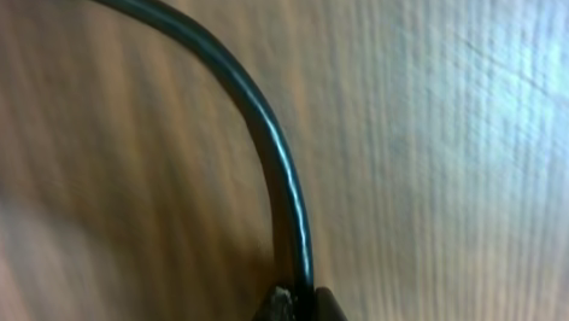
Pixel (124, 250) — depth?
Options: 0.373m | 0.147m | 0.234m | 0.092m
0.092m
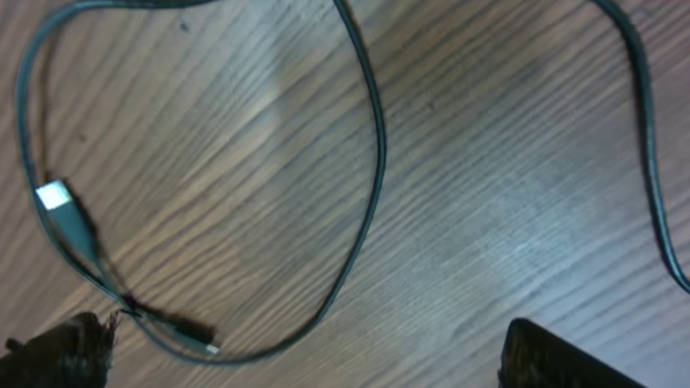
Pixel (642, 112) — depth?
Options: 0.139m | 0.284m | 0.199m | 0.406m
0.199m
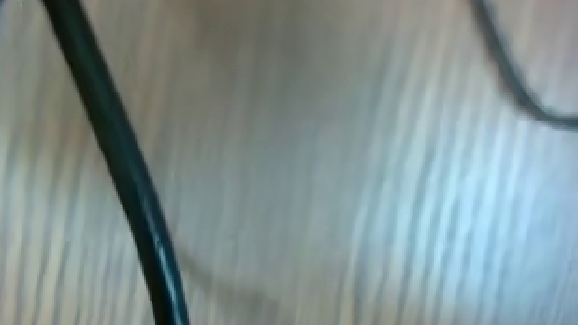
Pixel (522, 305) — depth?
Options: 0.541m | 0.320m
0.320m
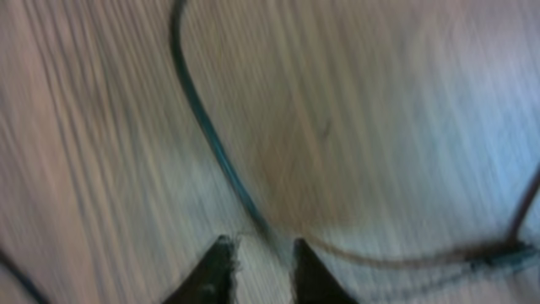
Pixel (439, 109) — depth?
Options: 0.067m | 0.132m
0.132m
